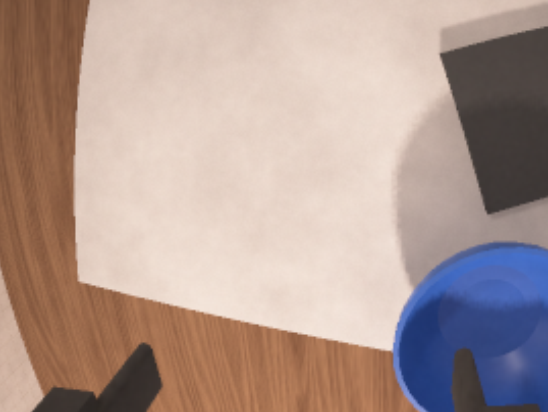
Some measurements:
<question>For pixel (243, 380) and the bowl at (506, 327), how much farther from the camera is the first in centimetres? Answer in JSON.</question>
<answer>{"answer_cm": 5.8}</answer>
<question>Looking at this photo, what's the depth of pixel (249, 86) in centimetres? Answer in JSON.</question>
<answer>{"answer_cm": 25.3}</answer>
<question>How far is pixel (412, 370) from where the picture was taken in centimetres? Answer in JSON.</question>
<answer>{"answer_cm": 24.2}</answer>
<question>Distance of the tile at (540, 113) from the lens in centimetres? Answer in JSON.</question>
<answer>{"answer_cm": 21.1}</answer>
<question>depth of pixel (371, 376)
Report lengths in centimetres. Answer in JSON.</question>
<answer>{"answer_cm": 28.4}</answer>
<question>What is the distance between the camera and pixel (7, 125) in centimetres? Answer in JSON.</question>
<answer>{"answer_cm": 29.9}</answer>
<question>What's the length of the vector from the tile at (540, 113) to the bowl at (506, 327) in centimetres? Answer in JSON.</question>
<answer>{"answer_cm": 12.8}</answer>
